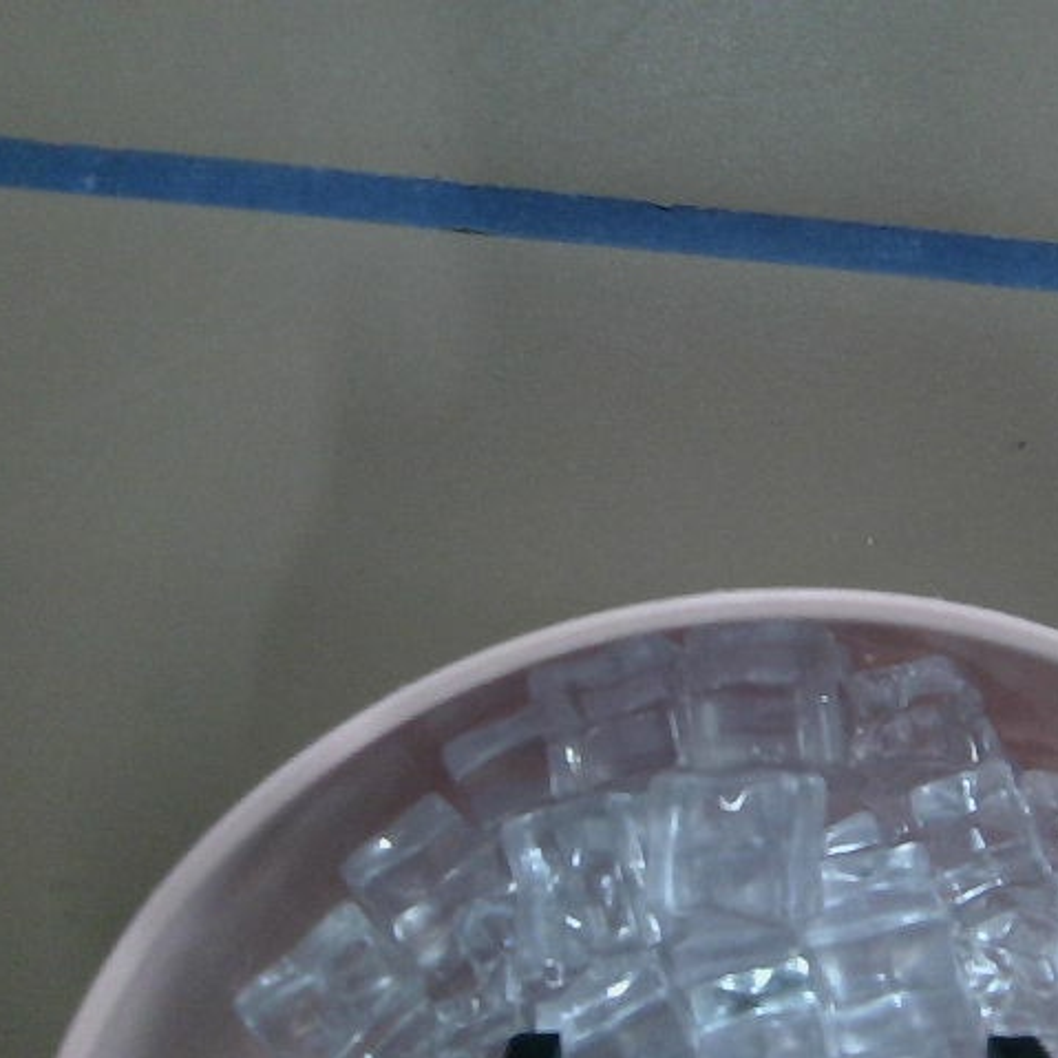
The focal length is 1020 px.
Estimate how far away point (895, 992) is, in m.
0.168
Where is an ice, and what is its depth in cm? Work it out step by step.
Position in the image: (734, 838)
Edges: (648, 845), (822, 845)
Apparent span = 822 − 648 = 174 px
Physical span ≈ 2.9 cm
Distance = focal length × physical span / apparent span = 1020 × 2.9 / 174 = 17.0 cm
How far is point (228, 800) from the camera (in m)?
0.226
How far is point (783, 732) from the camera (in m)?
0.166
